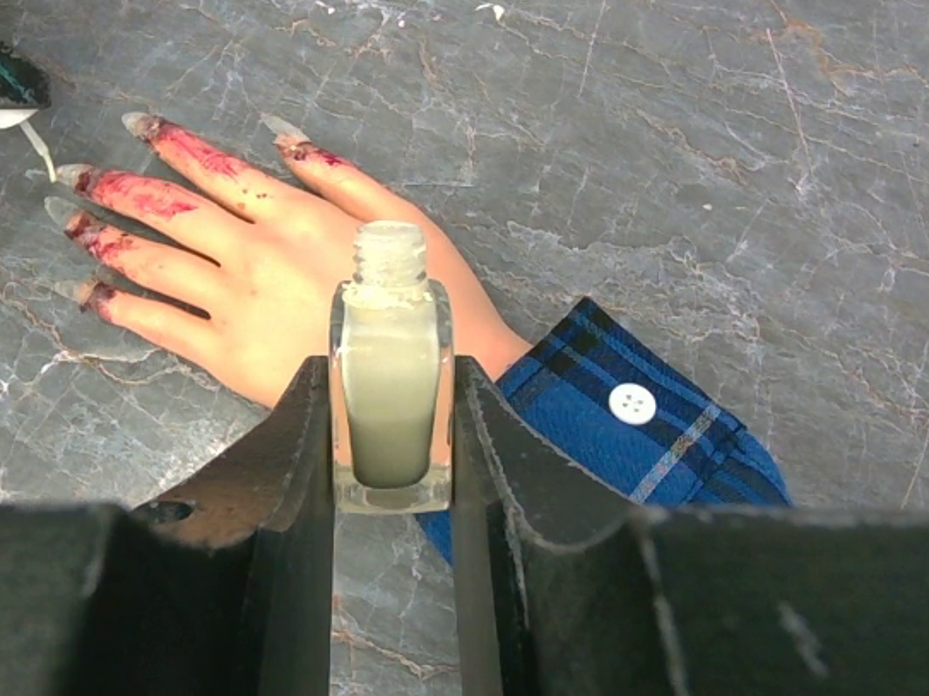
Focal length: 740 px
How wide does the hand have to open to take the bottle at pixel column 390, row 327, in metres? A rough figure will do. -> 0.02 metres
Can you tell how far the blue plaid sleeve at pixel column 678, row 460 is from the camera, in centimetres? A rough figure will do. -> 19 centimetres
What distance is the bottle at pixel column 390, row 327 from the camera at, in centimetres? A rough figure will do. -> 12 centimetres
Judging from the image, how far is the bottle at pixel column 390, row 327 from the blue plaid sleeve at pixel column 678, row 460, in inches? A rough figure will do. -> 4 inches
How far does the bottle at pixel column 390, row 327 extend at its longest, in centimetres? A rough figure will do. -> 5 centimetres
